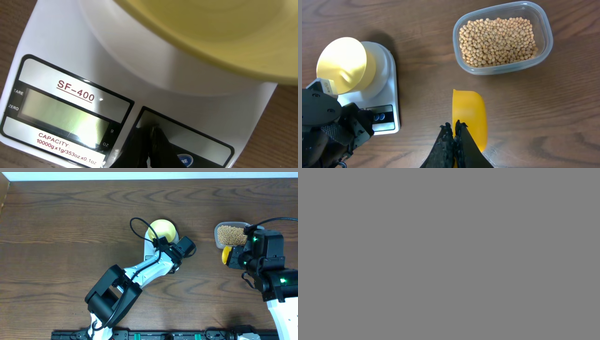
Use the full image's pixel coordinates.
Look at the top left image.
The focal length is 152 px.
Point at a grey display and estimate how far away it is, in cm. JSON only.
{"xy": [65, 109], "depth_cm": 9.0}
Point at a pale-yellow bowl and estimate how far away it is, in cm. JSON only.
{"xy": [209, 32], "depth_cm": 8.6}
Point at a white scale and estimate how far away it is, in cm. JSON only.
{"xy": [56, 46], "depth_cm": 8.4}
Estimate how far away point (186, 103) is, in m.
0.092
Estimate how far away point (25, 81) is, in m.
0.086
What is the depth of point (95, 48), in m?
0.085
